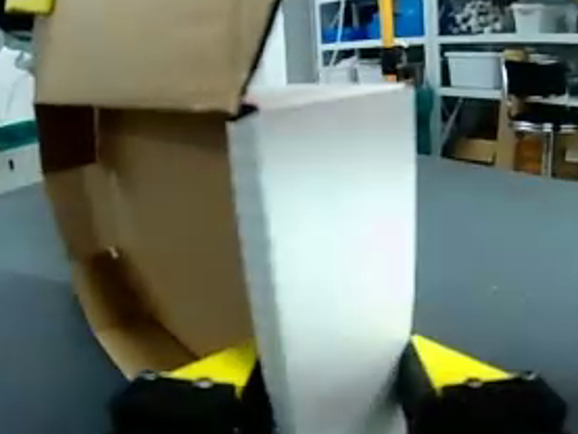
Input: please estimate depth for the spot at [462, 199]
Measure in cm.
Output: 44.2 cm
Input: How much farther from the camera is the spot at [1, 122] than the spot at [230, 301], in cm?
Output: 214.0 cm
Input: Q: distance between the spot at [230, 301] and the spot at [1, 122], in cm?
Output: 287.9 cm
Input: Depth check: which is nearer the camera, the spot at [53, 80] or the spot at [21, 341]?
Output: the spot at [53, 80]
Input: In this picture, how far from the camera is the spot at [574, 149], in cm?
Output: 217.8 cm
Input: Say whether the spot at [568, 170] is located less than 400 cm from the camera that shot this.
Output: yes
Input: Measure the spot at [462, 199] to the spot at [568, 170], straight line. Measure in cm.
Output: 235.9 cm
